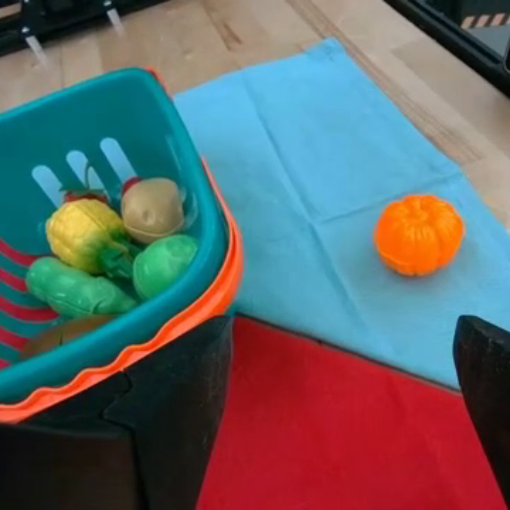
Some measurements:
**Question:** If this shot were printed on clear film and looked at from the front, would the produce at (163, 261) appear on the left or right of the orange ribbed toy fruit at (418, 238)?
**Answer:** left

**Question:** Should a person facing the camera turn right to look at the orange ribbed toy fruit at (418, 238)?
**Answer:** no

